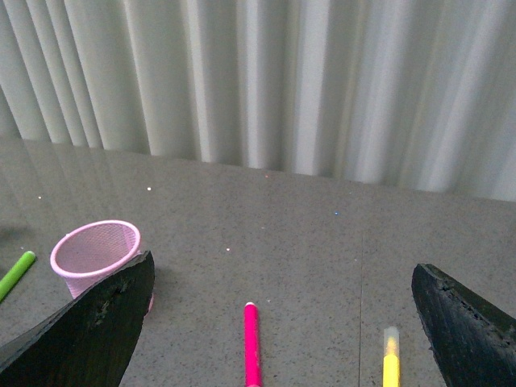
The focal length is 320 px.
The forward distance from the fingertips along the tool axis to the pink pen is 10.6 centimetres.
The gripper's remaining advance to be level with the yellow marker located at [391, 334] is 15.4 centimetres.
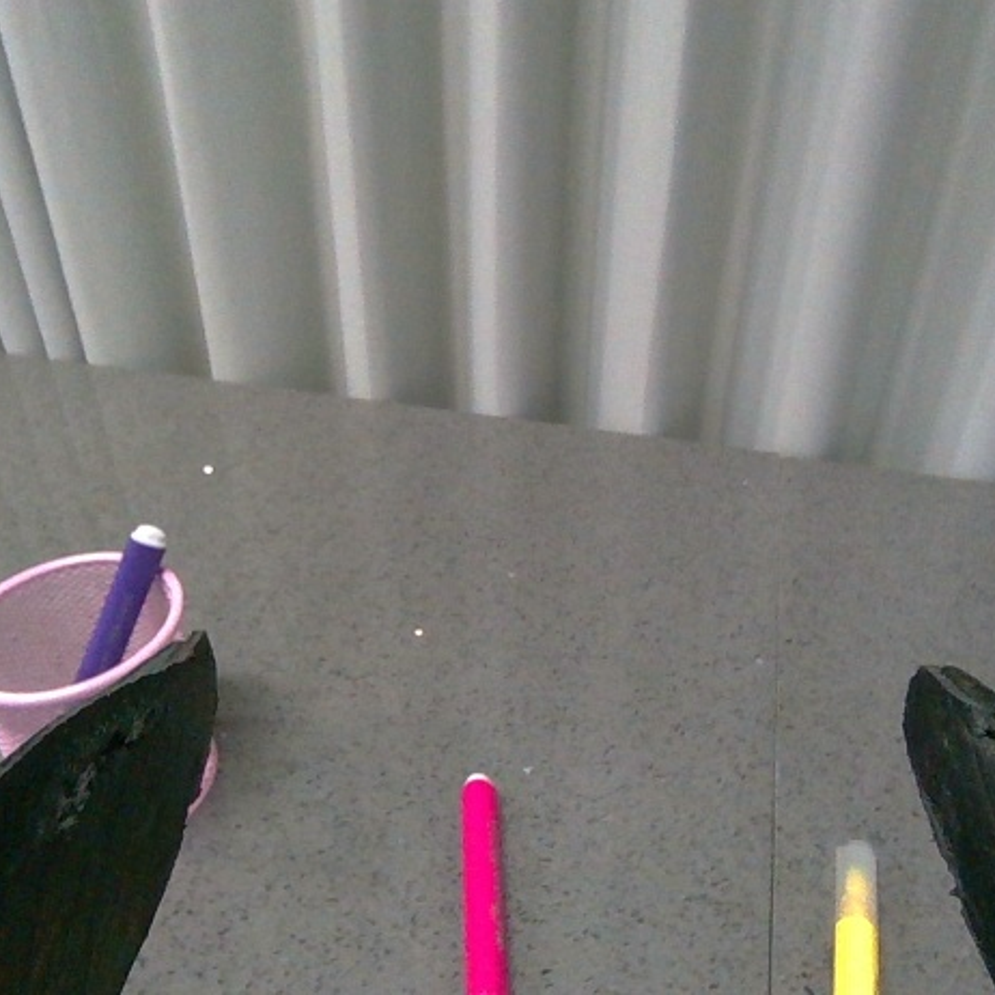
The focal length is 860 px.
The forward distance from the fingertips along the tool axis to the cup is 20.1 centimetres.
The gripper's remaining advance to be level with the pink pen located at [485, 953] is 10.9 centimetres.
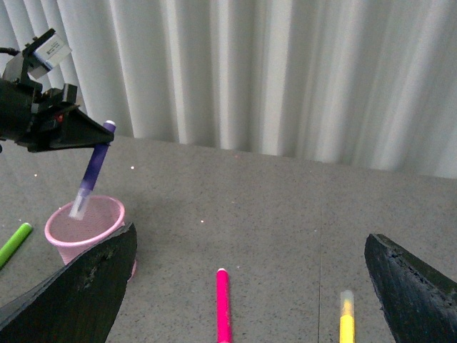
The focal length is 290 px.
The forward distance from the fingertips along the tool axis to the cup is 20.1 centimetres.
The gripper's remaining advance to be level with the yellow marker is 11.7 centimetres.
